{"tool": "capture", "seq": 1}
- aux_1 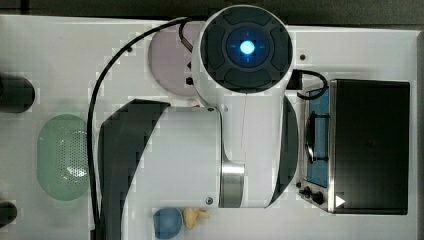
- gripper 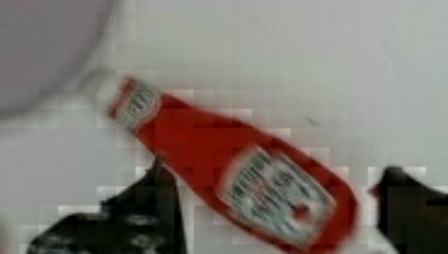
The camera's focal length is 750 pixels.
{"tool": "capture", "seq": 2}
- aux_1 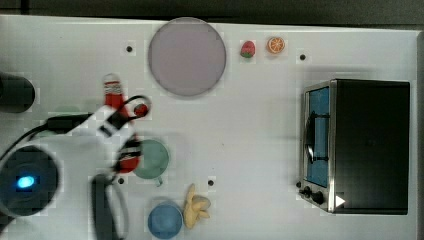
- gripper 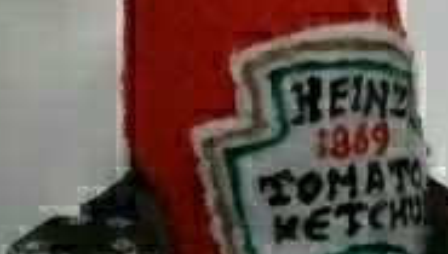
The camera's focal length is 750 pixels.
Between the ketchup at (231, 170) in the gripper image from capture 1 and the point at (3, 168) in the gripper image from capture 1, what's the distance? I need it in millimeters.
164 mm
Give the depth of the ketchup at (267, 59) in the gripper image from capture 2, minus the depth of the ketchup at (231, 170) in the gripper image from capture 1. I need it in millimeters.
-359 mm
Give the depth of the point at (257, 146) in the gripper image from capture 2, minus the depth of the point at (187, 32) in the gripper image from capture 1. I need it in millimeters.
-385 mm
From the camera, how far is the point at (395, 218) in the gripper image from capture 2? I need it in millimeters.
155 mm
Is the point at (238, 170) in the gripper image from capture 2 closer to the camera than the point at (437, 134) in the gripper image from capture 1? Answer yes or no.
yes
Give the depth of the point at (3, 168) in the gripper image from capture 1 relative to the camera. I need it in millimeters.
527 mm
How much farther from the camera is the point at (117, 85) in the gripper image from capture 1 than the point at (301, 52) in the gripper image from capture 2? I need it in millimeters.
382 mm
